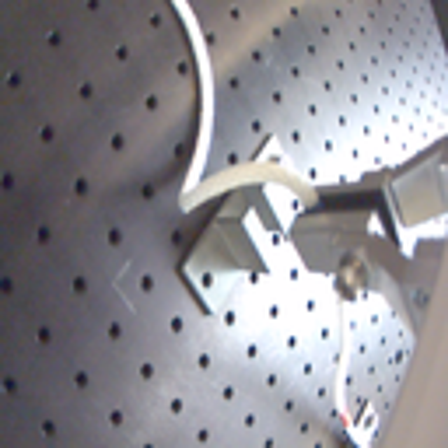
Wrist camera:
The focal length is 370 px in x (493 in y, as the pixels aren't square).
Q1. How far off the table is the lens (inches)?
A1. The camera is at 6.7 inches.

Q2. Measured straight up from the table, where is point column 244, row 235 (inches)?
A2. Its height is 0.9 inches.

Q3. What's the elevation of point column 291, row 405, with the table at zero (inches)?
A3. Its height is 0.0 inches.

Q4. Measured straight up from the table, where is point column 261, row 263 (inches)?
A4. Its height is 1.0 inches.

